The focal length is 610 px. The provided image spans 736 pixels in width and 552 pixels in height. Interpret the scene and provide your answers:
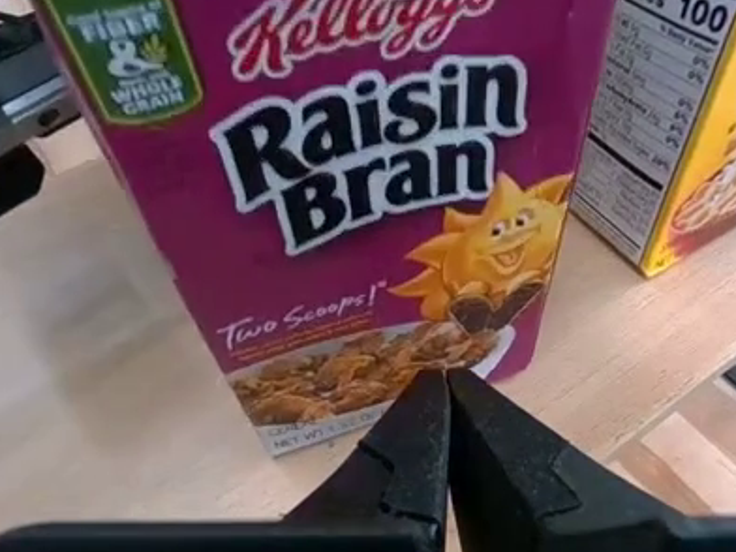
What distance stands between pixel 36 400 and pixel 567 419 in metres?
0.14

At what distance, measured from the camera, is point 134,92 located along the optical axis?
71 mm

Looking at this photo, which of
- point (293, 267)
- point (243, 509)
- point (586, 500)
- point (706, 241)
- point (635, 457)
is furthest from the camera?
point (635, 457)

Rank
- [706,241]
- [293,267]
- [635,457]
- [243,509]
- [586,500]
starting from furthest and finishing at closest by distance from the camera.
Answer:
1. [635,457]
2. [706,241]
3. [243,509]
4. [293,267]
5. [586,500]

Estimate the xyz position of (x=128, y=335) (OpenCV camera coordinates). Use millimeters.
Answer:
(-71, 18, 182)

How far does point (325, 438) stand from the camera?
15.2cm

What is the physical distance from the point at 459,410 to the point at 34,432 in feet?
0.43

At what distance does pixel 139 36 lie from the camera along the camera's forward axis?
0.07 m

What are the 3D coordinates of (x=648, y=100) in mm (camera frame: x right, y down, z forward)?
(69, -43, 147)

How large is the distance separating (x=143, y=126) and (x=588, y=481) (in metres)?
0.07

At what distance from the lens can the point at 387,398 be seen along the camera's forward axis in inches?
5.74

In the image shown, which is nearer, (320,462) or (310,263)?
(310,263)

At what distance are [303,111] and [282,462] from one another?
10.0 cm

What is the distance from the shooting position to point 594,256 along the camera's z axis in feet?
0.61

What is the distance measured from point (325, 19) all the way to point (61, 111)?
0.413 ft

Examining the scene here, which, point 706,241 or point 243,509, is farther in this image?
point 706,241

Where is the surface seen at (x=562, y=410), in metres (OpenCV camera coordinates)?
(0.051, 0.035, 0.156)

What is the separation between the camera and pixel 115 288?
194mm

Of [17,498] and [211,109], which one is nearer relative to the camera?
[211,109]

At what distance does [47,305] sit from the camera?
7.56 inches

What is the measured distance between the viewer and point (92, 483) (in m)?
0.15

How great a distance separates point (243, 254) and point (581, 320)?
0.11 meters

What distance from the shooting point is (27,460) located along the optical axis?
0.16 meters
